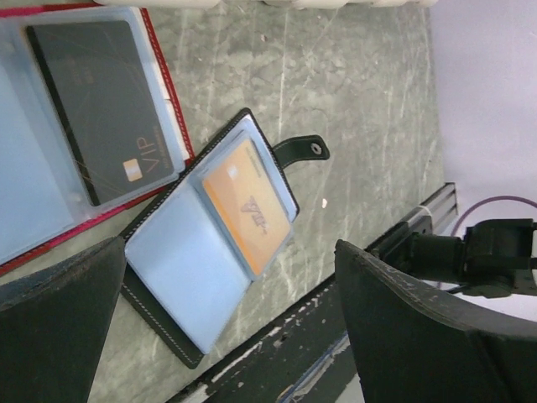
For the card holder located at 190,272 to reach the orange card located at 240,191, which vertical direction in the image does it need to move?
up
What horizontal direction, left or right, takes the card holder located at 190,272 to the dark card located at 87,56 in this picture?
left
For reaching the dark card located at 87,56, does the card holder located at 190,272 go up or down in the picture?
up
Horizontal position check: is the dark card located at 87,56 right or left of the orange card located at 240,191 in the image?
left
